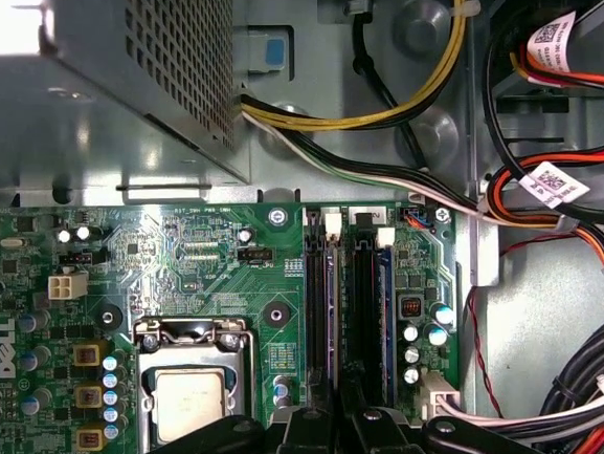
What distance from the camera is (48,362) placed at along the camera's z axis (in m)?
0.185

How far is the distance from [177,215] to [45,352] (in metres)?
0.084

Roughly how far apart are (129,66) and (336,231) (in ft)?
0.372

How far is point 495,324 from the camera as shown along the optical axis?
0.196 metres

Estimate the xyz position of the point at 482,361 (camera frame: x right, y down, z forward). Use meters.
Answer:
(0.084, 0.062, 0.191)

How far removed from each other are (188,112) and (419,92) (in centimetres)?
9.0

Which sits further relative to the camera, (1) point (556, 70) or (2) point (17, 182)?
(2) point (17, 182)

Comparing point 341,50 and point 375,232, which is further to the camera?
point 341,50

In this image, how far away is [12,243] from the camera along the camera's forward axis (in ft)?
0.607

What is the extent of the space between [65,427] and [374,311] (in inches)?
5.77

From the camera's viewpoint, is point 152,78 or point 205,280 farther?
point 205,280

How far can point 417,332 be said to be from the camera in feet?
0.568

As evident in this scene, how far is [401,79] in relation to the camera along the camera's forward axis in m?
0.193

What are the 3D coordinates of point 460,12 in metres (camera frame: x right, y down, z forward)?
(0.051, -0.070, 0.132)

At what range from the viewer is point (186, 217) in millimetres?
185

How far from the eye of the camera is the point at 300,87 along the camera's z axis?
0.636 ft

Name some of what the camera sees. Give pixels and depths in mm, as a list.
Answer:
- processor socket [187, 397]: 178 mm

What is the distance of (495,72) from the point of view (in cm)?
17.3
